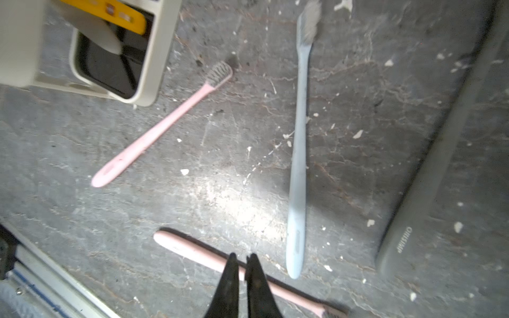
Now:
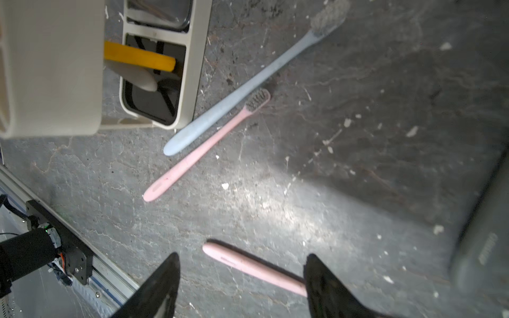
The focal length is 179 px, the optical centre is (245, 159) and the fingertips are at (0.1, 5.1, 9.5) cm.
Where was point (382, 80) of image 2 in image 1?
[338, 84]
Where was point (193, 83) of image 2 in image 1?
[160, 57]
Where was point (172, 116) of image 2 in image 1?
[132, 90]
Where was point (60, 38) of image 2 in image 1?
out of view
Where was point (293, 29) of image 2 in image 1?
[265, 21]
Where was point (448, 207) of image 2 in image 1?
[379, 204]
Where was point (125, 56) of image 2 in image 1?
[84, 2]
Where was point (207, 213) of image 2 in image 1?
[163, 199]
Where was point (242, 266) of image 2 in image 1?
[194, 256]
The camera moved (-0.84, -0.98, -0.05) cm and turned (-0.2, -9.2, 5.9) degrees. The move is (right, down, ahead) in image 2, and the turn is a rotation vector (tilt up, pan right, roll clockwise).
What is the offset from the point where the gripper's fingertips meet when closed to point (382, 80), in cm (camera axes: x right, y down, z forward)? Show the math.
Same point in image 1: (338, 84)
Lens distortion: small
With the camera's turn undone = (338, 84) rotated by (0.2, 9.2, -5.9) degrees = (369, 64)
Parallax in y = 64 - 80 = -16 px
Pixels from centre = 64 - 159 = -95 px
Depth = (focal length * move down - pixels from centre * move ahead) / parallax = (179 * (-0.98) - (-95) * (-0.05)) / (-16) = (-175.42 - 4.75) / (-16) = -180.17 / (-16) = 11.3 cm
Right of the camera ~ 8.7 cm
Down from the camera ~ -4.6 cm
Offset = (right, down, depth) - fingertips = (8.7, -4.6, 11.3) - (0.1, 5.1, 9.5) = (8.6, -9.7, 1.8) cm
Is that point where the fingertips would close? no
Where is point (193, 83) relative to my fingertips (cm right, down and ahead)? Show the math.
Same point in image 1: (160, 57)
Lens distortion: small, but non-square pixels can throw off triangulation
Depth ~ 15.9 cm
Right of the camera ~ -4.6 cm
Down from the camera ~ -6.3 cm
Offset = (right, down, depth) - fingertips = (-4.6, -6.3, 15.9) - (0.1, 5.1, 9.5) = (-4.7, -11.4, 6.4) cm
Is that point where the fingertips would close? no
